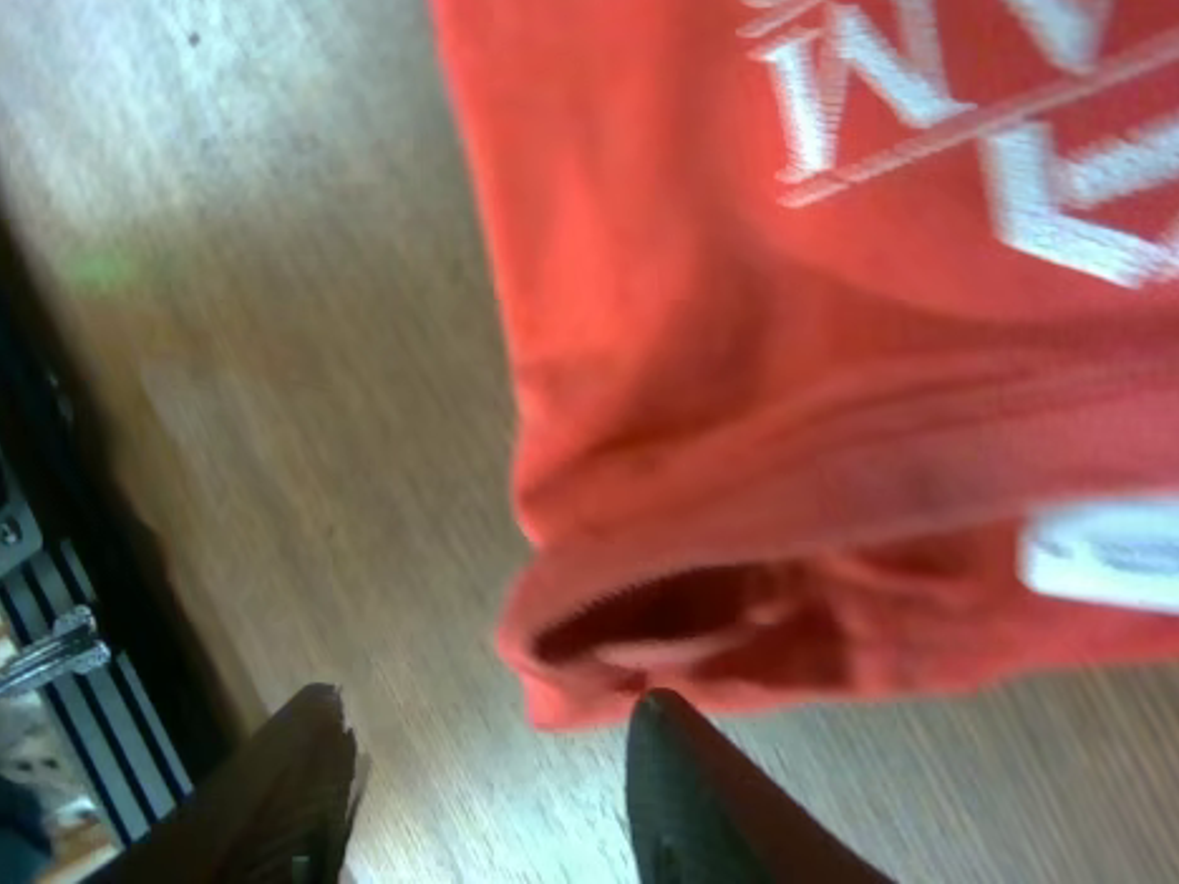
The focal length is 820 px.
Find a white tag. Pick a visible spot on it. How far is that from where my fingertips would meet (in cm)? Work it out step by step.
Where the fingertips would meet: at (484, 728), depth ≈ 9.5 cm
White tag: at (1175, 555), depth ≈ 11.6 cm
Ahead = object depth - fingertip depth = 11.6 - 9.5 = 2.1 cm
Right of the fingertips ≈ 9.9 cm
Down from the fingertips ≈ -1.7 cm
Straight-line distance = √(ahead² + right² + down²) = √(2.1² + 9.9² + (-1.7)²) = 10.3 cm
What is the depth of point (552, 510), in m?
0.168
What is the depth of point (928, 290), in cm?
13.7
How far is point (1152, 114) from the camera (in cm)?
11.7
